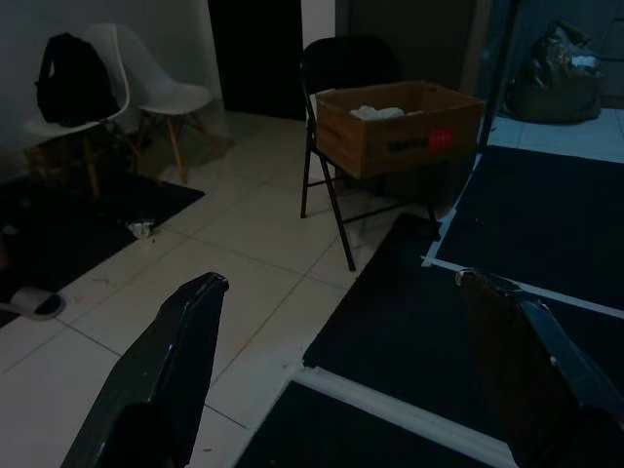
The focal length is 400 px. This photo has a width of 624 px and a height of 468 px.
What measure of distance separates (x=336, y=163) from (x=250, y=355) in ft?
2.085

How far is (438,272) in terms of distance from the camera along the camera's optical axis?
4.529 ft

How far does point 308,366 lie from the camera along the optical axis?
3.636 feet

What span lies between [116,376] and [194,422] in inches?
0.77

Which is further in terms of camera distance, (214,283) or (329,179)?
(329,179)

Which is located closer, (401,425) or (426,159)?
(401,425)

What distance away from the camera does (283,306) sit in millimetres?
1307

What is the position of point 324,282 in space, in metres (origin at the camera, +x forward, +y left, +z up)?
(1.388, -0.028, -0.178)

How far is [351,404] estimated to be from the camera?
3.308 ft

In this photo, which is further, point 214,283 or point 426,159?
point 426,159

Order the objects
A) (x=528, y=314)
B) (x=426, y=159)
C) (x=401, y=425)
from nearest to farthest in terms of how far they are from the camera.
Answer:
(x=528, y=314) → (x=401, y=425) → (x=426, y=159)

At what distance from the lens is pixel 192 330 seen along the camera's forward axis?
80mm

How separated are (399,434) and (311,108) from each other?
1.026m

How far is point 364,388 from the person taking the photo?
104.0 cm

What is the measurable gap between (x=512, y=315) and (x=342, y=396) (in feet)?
3.382

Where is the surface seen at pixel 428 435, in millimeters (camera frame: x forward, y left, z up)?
(938, -264, -482)

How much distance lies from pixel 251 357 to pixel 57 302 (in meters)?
0.715

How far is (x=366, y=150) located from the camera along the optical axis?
3.667 feet

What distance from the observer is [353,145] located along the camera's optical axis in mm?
1153

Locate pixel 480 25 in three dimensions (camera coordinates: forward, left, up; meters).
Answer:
(1.348, -0.552, 0.690)

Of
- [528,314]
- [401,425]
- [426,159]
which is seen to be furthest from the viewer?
[426,159]

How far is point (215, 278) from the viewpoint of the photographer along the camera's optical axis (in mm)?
101
